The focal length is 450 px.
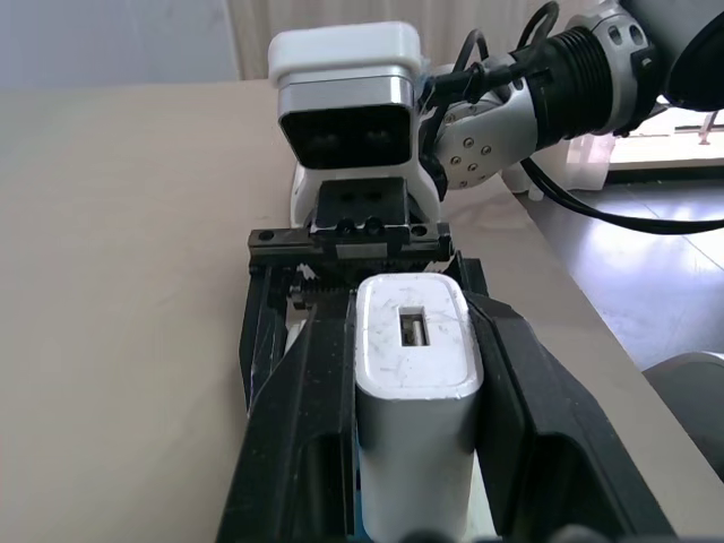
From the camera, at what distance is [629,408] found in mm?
174

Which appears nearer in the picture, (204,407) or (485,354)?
(485,354)

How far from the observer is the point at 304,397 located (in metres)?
0.066

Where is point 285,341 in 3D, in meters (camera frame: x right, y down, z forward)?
(-0.028, 0.025, 0.164)

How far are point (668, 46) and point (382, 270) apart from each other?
0.179m

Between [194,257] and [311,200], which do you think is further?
[194,257]

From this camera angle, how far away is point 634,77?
0.221 meters

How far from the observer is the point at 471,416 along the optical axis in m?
0.075

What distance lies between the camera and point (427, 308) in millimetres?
90

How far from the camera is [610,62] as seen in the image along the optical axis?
21.9cm

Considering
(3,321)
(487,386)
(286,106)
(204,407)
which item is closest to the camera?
(487,386)

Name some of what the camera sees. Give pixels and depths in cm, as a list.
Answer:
- charger (414, 361): 7.8 cm

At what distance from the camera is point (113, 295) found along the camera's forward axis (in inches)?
9.38

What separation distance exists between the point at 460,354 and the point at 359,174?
0.108 meters

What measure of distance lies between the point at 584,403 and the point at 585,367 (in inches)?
5.63

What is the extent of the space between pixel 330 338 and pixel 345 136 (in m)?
0.088

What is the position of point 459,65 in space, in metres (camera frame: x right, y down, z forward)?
(0.051, -0.110, 0.234)

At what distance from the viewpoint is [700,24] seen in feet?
0.655
